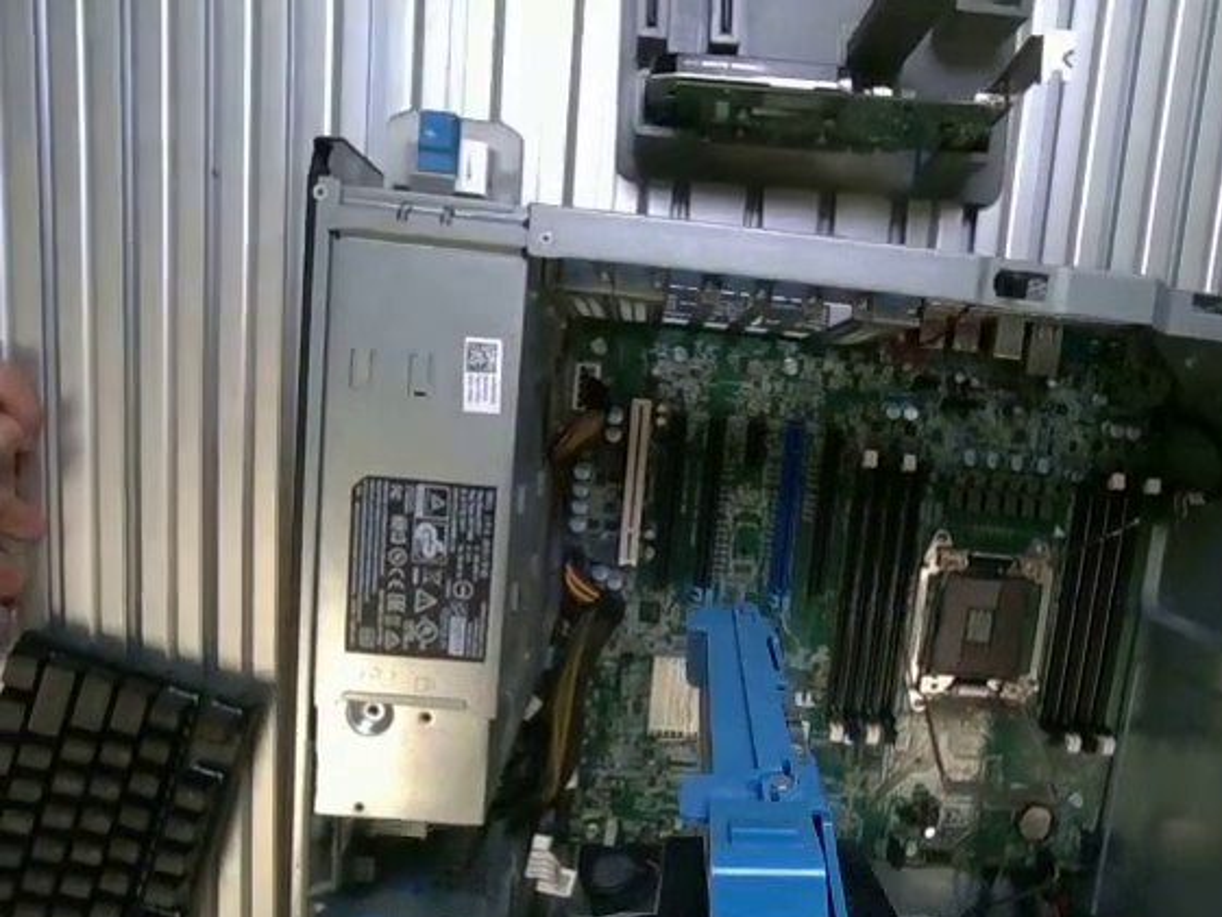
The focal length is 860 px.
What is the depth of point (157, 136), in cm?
42.9
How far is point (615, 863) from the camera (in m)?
0.492
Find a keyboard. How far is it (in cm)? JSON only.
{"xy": [99, 828], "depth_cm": 45.3}
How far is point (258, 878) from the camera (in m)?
0.502
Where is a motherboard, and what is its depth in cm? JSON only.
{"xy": [872, 545], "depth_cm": 47.1}
